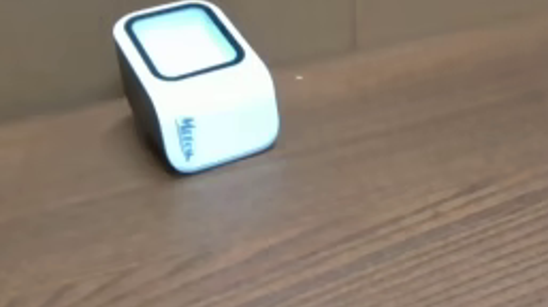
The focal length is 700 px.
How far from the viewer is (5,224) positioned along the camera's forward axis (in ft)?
1.48

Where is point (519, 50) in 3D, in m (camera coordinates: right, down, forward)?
(0.220, -0.094, 0.654)

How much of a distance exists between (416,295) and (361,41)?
1.201ft

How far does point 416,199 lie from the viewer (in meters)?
0.45

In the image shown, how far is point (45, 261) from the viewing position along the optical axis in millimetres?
414

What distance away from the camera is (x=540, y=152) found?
0.49 meters

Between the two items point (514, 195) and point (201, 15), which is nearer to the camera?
point (514, 195)

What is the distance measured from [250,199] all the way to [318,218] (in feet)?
0.17

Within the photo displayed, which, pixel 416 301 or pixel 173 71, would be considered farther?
pixel 173 71

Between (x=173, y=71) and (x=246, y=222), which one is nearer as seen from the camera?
(x=246, y=222)

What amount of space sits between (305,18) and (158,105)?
9.39 inches

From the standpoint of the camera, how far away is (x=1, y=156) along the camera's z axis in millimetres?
538

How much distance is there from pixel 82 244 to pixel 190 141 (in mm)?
104

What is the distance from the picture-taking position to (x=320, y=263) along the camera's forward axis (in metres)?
0.40

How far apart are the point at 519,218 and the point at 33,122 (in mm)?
398

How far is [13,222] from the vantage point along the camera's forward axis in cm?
45.2

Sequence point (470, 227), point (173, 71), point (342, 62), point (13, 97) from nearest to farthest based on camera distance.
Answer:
point (470, 227) < point (173, 71) < point (13, 97) < point (342, 62)

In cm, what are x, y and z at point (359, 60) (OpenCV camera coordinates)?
(7.8, -8.7, 66.1)

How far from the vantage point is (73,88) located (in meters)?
0.61

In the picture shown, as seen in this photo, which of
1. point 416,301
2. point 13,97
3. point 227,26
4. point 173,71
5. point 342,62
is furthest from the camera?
point 342,62

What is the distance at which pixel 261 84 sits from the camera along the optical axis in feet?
1.62

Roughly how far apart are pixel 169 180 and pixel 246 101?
78 mm

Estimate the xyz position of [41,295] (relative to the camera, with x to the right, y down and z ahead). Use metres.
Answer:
(-0.133, 0.081, 0.385)
